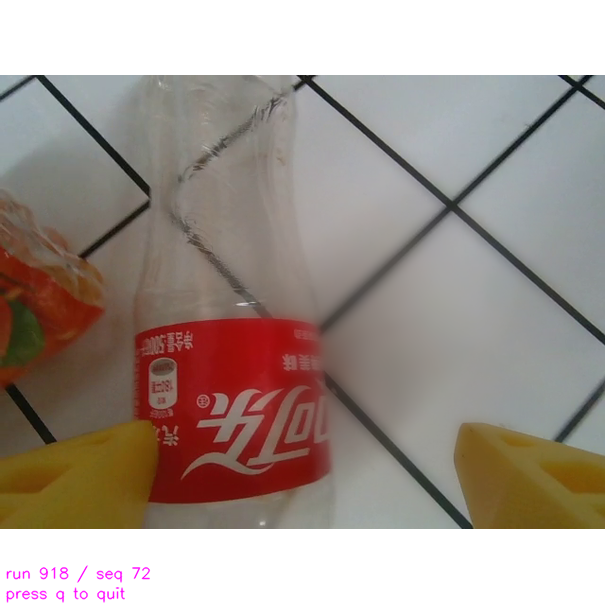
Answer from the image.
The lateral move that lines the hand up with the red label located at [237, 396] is 18 mm to the left.
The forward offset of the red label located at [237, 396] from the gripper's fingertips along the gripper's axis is 7 mm.
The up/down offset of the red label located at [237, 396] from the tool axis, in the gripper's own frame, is 9 mm up.
